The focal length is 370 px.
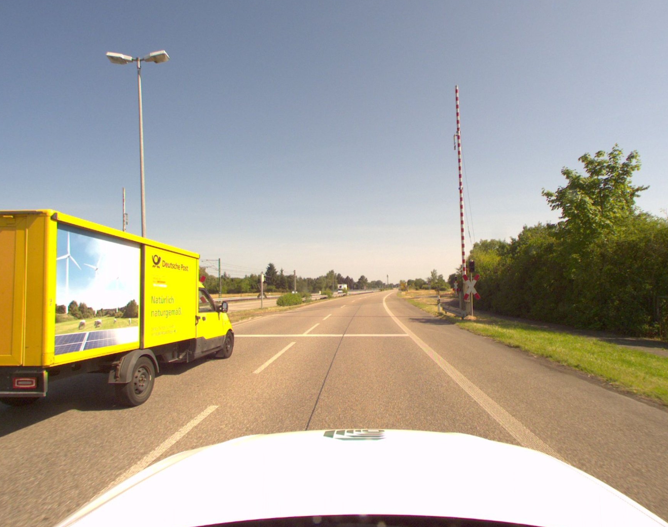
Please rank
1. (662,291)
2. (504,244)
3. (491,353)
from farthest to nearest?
1. (504,244)
2. (662,291)
3. (491,353)

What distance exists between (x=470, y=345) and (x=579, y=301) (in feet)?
34.1

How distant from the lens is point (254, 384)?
19.6 feet

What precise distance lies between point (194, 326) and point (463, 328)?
1005 cm

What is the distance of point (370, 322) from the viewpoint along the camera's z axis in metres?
16.7

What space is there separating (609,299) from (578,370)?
35.7ft

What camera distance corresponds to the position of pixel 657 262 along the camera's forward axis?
42.2 feet

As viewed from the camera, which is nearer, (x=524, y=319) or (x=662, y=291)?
(x=662, y=291)

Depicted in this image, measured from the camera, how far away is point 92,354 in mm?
4144

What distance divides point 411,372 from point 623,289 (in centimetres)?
1324

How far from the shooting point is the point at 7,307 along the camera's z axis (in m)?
3.25

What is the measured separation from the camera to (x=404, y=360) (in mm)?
7722

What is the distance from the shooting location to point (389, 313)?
22.3 metres

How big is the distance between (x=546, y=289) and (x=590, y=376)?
1538cm

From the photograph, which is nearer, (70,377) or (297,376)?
(70,377)

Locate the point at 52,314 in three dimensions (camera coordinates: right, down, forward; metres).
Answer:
(-2.73, 0.50, 3.74)

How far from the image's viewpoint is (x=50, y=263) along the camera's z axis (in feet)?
12.2

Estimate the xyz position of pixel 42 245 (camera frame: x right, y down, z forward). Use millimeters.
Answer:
(-2746, -155, 3685)

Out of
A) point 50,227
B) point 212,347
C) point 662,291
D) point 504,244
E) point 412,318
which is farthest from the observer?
point 504,244

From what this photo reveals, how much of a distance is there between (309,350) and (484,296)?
22020 millimetres

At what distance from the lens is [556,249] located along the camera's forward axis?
18051 mm

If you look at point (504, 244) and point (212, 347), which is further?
point (504, 244)

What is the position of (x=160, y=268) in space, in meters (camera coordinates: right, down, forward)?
(-2.53, 0.08, 5.63)
